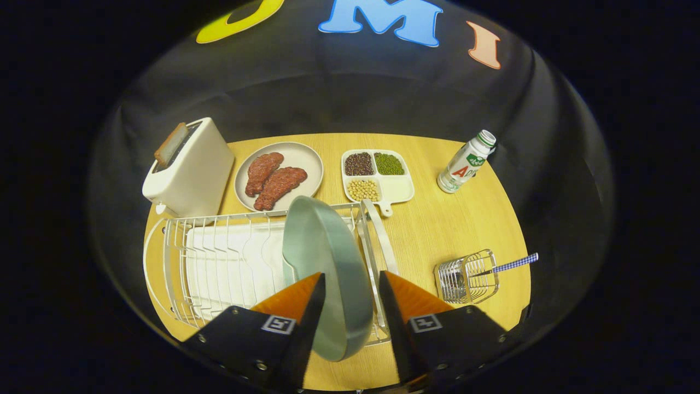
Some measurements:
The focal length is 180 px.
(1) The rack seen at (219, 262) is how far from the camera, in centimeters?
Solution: approximately 24.9 centimeters
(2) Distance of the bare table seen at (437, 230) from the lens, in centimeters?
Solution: approximately 35.6 centimeters
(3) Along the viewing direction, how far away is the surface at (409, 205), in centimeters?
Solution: approximately 38.1 centimeters
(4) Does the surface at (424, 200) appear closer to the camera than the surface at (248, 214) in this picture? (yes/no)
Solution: no
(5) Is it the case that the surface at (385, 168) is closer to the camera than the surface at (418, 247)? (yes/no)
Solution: no
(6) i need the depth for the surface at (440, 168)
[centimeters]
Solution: approximately 46.2 centimeters
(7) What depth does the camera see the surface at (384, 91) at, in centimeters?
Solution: approximately 45.0 centimeters
